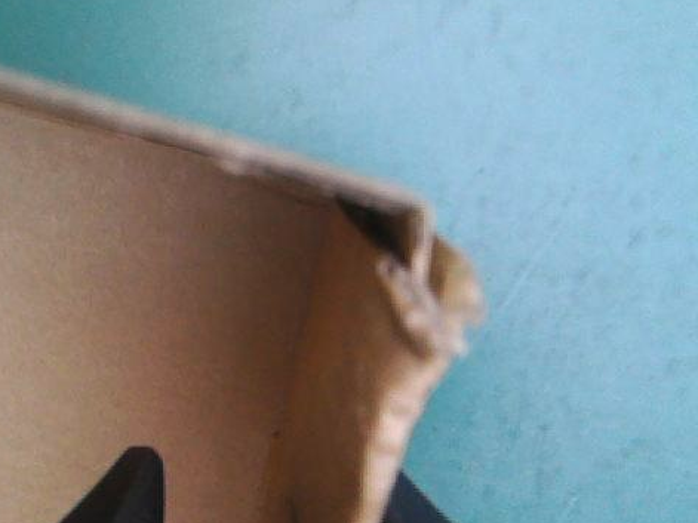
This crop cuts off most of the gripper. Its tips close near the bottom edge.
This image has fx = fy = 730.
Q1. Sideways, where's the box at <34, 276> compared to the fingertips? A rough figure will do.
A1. 0.05 m left to line up with the box at <34, 276>.

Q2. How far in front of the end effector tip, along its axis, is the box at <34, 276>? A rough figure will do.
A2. About 0.06 m.

